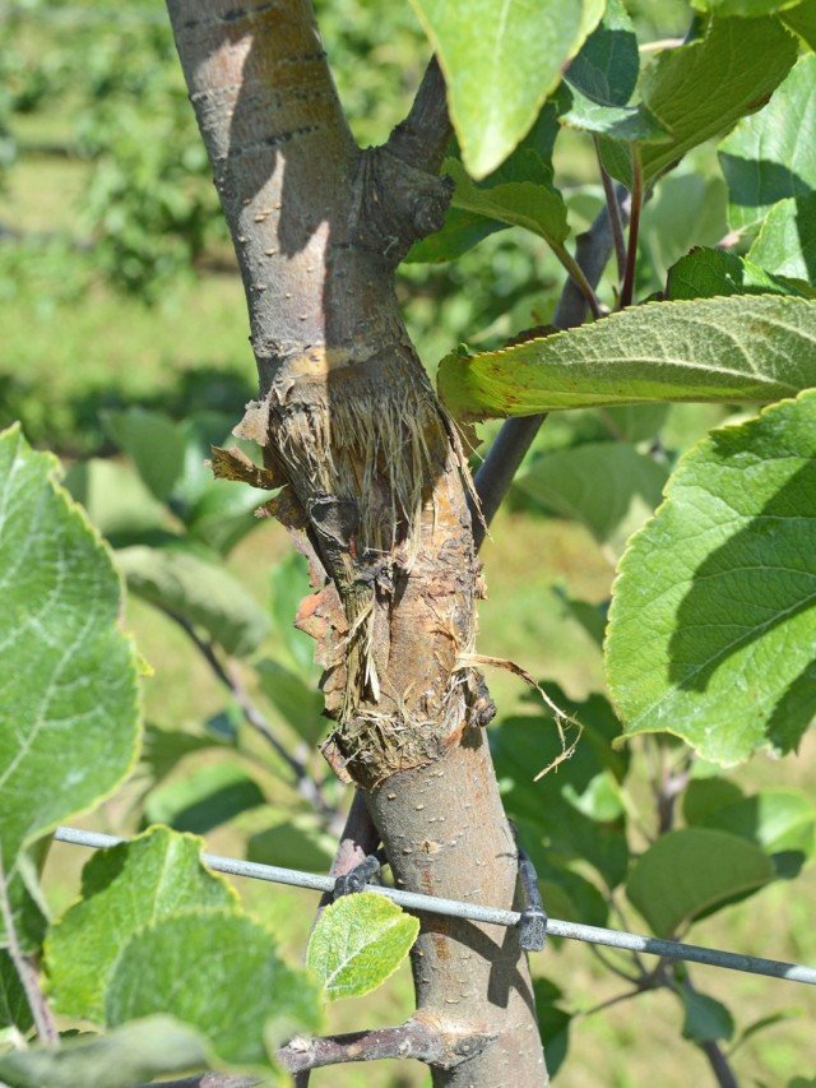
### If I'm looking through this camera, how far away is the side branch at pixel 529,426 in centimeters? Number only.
52.2

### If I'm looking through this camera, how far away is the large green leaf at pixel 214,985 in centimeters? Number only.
36.7

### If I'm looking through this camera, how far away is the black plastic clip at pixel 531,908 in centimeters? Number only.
47.3

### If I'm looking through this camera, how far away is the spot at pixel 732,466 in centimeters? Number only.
42.9

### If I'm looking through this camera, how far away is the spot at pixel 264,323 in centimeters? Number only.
45.4

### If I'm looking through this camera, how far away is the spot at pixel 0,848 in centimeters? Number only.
38.3

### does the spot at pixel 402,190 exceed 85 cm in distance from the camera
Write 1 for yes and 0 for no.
0

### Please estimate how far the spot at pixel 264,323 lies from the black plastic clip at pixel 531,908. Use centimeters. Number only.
17.1

